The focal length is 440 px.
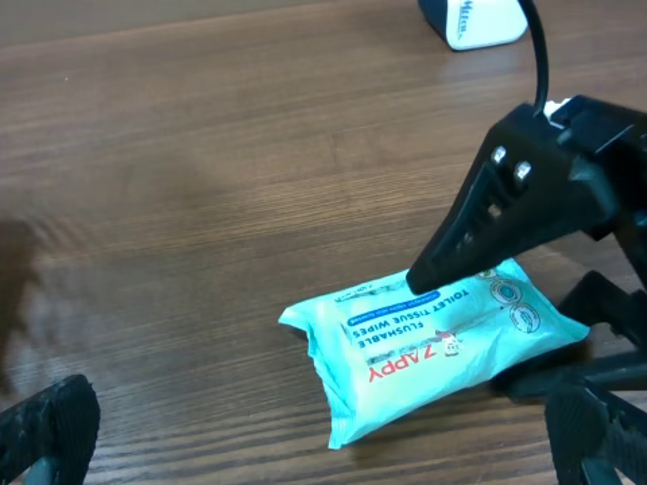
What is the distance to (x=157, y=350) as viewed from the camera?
9.74 inches

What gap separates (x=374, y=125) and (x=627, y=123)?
240mm

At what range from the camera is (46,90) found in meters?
0.451

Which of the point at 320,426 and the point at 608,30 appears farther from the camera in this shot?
the point at 608,30

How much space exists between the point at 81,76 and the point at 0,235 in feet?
0.758

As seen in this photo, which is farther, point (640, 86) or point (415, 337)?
point (640, 86)

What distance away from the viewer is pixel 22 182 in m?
0.356

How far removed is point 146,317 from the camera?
0.263 meters

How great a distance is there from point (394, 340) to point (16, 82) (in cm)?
50.0

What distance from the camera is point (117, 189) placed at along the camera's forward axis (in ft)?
1.121

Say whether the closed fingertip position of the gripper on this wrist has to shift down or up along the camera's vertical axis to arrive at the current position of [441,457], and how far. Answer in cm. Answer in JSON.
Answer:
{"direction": "down", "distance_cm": 6.6}

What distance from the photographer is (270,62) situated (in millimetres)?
458

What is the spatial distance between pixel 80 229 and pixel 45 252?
27 millimetres

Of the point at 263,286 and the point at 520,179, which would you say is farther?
the point at 263,286

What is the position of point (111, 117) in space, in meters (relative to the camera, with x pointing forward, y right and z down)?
(0.411, -0.200, -0.118)

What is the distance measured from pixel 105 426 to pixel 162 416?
2.9cm

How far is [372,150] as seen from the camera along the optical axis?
13.81 inches

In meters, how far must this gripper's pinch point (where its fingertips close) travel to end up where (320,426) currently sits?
0.132

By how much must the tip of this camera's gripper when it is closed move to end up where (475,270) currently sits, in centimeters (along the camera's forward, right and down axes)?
(7.8, 6.1, -2.3)

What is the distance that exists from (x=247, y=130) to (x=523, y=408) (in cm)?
29.6

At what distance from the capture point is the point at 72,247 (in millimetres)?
305

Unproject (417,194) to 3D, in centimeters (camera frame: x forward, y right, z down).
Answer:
(31.5, 6.7, -3.4)

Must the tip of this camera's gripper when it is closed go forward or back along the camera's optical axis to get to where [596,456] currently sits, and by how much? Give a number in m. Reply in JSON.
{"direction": "back", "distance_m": 0.019}

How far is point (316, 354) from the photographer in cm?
21.3

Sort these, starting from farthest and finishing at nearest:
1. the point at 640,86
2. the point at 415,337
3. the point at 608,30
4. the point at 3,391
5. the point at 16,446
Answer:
the point at 608,30, the point at 640,86, the point at 3,391, the point at 415,337, the point at 16,446

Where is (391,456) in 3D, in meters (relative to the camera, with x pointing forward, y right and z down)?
(0.203, 0.032, 0.100)

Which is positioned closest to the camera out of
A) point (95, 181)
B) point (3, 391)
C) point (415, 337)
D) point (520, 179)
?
point (520, 179)
